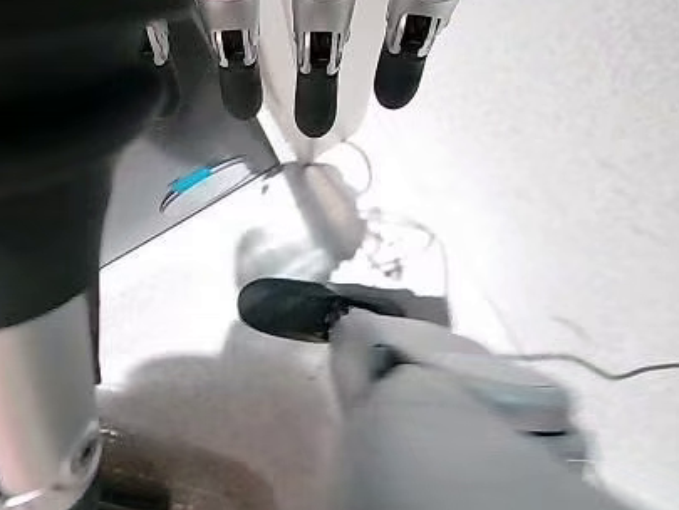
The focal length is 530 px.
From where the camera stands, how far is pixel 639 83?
2.055 feet

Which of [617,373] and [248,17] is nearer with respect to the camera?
[248,17]

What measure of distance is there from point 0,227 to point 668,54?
719 mm

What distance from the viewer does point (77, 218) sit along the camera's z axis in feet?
0.204

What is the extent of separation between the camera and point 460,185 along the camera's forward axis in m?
0.617

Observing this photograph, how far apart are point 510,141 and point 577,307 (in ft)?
0.629

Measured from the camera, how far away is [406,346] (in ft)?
1.117

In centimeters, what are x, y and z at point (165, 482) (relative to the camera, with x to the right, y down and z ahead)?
(-19.9, 26.1, 58.7)

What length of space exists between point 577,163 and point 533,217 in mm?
73

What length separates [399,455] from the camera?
19.7 centimetres

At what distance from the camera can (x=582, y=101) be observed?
0.624m

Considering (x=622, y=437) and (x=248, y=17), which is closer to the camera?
(x=248, y=17)

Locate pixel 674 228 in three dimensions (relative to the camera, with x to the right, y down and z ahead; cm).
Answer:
(34.4, -2.8, 62.4)

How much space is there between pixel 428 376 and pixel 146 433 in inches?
16.89

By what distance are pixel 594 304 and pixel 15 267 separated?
25.20 inches

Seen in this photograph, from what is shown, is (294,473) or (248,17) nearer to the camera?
(248,17)

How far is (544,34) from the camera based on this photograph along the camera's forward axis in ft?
2.052

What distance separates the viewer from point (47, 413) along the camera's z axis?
73 mm

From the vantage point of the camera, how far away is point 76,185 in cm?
5.9

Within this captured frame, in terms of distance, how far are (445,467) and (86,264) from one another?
0.495ft

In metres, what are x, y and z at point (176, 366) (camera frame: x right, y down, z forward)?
(-0.189, 0.131, 0.597)
